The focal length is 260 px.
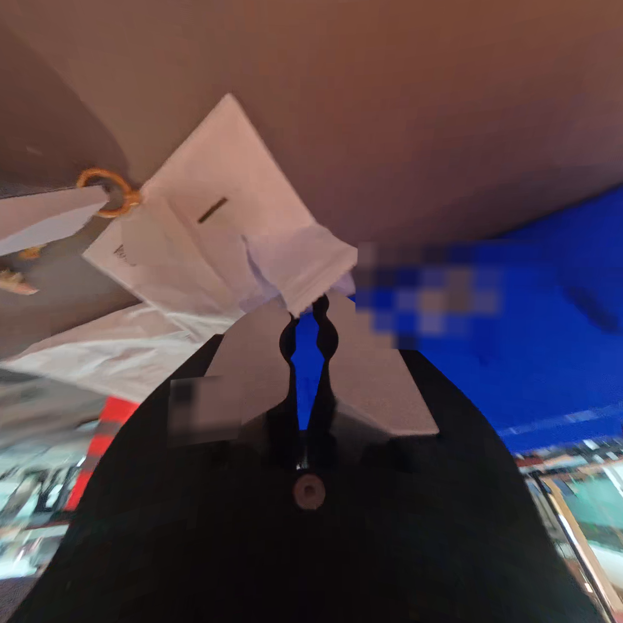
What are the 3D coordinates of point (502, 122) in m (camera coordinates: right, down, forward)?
(0.084, -0.083, 0.114)

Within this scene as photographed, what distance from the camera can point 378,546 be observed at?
4.3 cm

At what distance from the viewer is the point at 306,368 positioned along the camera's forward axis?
0.154 meters

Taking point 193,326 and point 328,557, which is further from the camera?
point 193,326

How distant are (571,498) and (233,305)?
21.953 feet

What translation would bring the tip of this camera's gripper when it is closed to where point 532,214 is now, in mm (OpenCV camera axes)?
(133, -47, 12)

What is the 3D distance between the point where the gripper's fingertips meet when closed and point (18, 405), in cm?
49.4

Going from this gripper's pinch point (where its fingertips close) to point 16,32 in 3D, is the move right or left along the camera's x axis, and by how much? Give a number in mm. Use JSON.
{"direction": "left", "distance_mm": 87}

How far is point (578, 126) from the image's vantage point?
0.119 meters

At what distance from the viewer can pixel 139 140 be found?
4.07 inches

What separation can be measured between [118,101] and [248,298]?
3.44 inches

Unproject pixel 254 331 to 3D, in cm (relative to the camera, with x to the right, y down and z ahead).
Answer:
(-2.1, 0.7, 9.5)

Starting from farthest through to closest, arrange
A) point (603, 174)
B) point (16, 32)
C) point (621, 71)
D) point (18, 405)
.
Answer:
point (18, 405) → point (603, 174) → point (621, 71) → point (16, 32)

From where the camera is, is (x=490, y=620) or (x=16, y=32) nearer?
(x=490, y=620)

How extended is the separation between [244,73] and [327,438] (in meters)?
0.135

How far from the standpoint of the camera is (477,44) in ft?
0.307

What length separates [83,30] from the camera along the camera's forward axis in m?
0.079

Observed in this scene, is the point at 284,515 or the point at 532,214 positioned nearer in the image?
the point at 284,515

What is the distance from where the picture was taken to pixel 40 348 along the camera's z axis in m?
0.188

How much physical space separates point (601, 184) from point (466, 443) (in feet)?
0.595

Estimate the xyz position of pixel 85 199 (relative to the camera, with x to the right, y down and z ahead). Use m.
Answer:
(-0.085, -0.042, 0.098)

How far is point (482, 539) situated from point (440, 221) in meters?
0.149

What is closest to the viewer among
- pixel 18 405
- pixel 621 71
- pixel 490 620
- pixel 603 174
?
pixel 490 620

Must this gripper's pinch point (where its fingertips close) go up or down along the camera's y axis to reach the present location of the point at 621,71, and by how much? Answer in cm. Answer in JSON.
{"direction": "up", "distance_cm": 8.6}

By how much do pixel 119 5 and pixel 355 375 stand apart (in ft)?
0.423

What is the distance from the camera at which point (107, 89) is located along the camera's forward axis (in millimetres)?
90

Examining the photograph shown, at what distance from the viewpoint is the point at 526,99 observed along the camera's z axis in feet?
0.357
